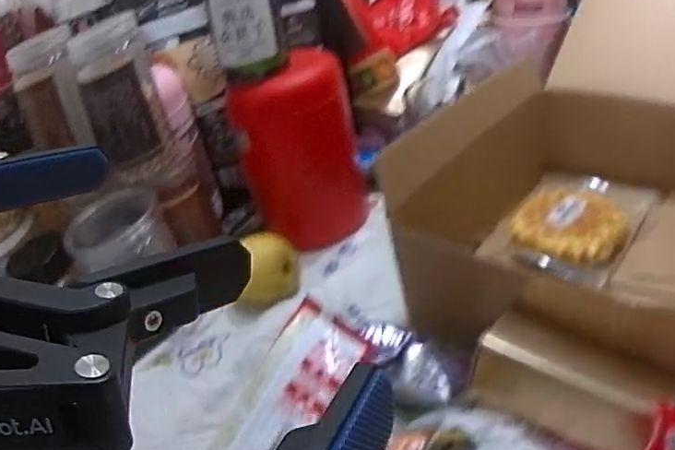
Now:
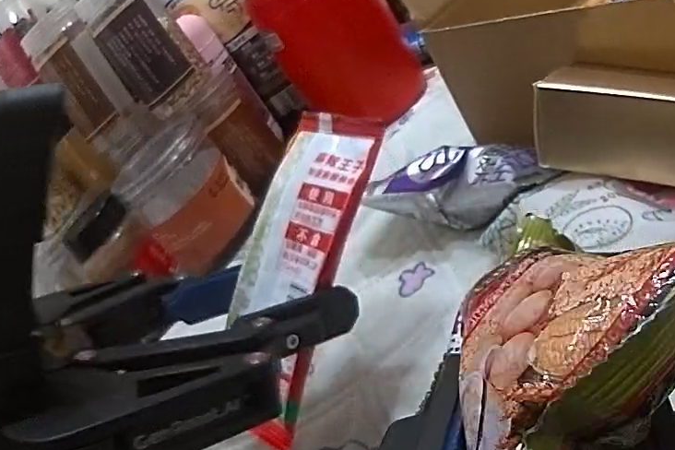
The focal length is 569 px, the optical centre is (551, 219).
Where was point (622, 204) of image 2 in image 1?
[527, 449]
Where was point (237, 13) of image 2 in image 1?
[212, 82]
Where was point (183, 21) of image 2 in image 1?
[160, 77]
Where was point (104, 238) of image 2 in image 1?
[47, 284]
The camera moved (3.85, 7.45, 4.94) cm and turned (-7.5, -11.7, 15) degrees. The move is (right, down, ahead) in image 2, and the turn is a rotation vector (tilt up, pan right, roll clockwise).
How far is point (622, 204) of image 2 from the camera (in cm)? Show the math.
In image 1: (527, 449)
Lens distortion: too large to triangulate
Depth by eye ≈ 21.4 cm
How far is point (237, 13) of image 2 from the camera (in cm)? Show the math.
In image 1: (212, 82)
Lens distortion: too large to triangulate
Depth by eye ≈ 44.2 cm
